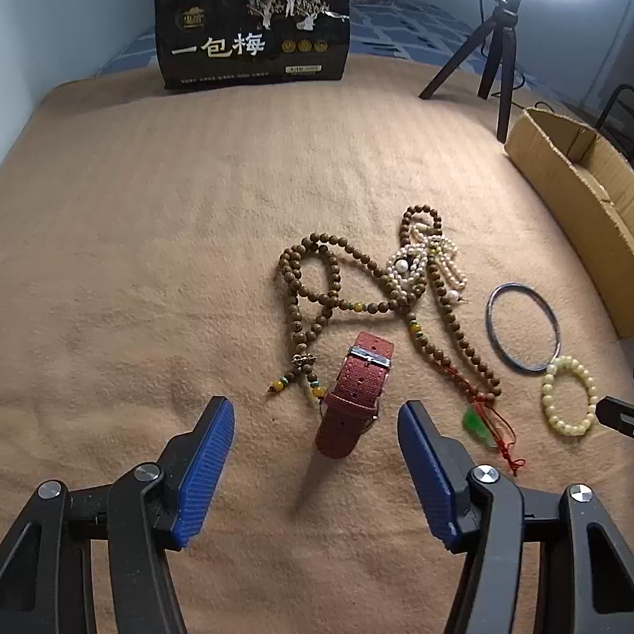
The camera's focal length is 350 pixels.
the red woven watch length estimate (mm) = 60
the red woven watch grasp width (mm) = 20
the black printed packet-the green pendant closer to camera = green pendant
range the green pendant at x=474, y=425 to the black printed packet at x=253, y=26 (mm) = 458
